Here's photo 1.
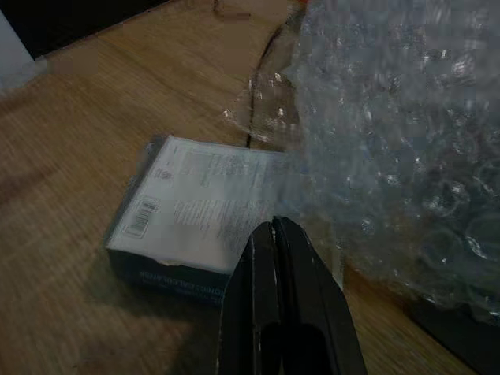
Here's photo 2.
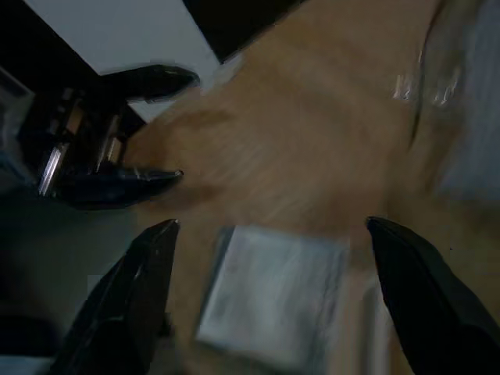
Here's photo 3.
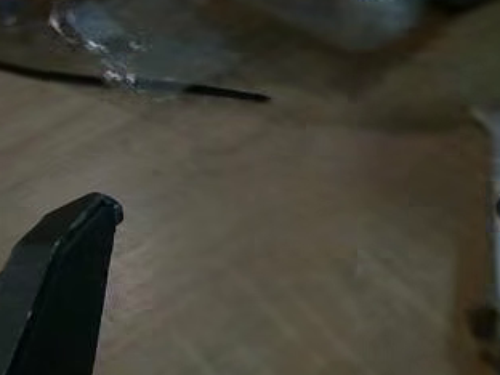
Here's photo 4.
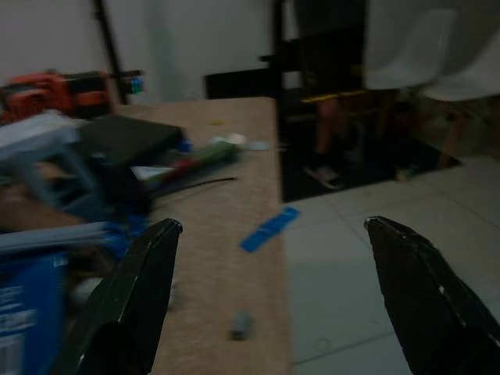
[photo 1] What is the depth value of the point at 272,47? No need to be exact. The camera is 0.27 m from the point at 272,47.
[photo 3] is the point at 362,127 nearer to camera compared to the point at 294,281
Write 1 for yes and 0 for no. 0
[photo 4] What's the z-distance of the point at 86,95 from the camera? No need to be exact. Estimated at 0.66 m.
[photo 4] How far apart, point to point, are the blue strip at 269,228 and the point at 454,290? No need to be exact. About 0.25 m.
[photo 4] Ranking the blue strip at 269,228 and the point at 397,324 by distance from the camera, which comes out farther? The more distant is the blue strip at 269,228.
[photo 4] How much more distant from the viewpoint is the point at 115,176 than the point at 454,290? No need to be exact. 0.27 m behind.
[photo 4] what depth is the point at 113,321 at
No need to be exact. Roughly 0.07 m from the viewpoint.
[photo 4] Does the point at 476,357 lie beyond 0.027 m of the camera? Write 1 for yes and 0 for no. 1
